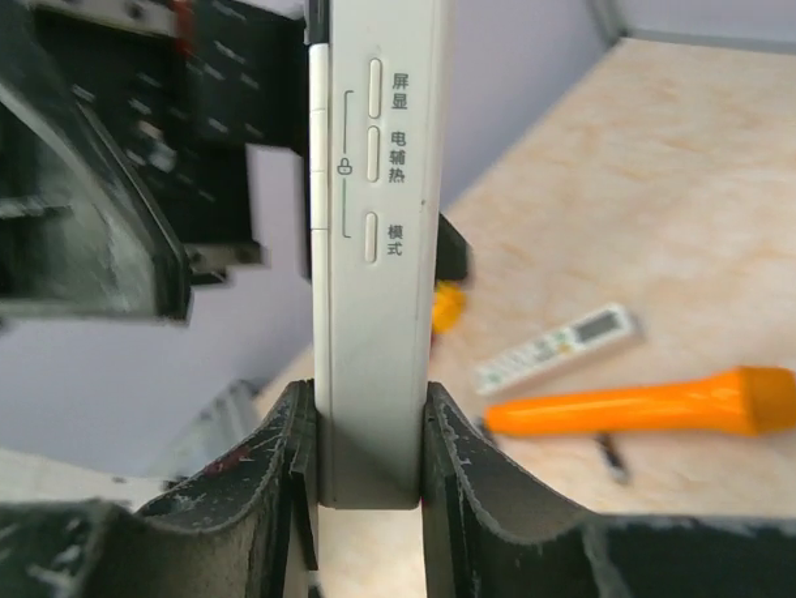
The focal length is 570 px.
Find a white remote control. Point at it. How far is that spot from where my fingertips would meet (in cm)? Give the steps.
Where the fingertips would meet: pixel (372, 395), depth ≈ 14.9 cm
White remote control: pixel (377, 39), depth ≈ 9.8 cm
Forward = object depth − fingertip depth = 9.8 − 14.9 = -5.1 cm
Right of the fingertips ≈ 0.2 cm
Down from the fingertips ≈ -6.9 cm
Straight-line distance = √(forward² + right² + down²) = √((-5.1)² + 0.2² + (-6.9)²) = 8.6 cm
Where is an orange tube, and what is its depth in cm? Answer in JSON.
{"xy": [747, 401], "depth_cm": 36.3}
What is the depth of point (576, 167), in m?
0.66
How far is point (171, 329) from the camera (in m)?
0.75
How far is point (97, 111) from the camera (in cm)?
17.3
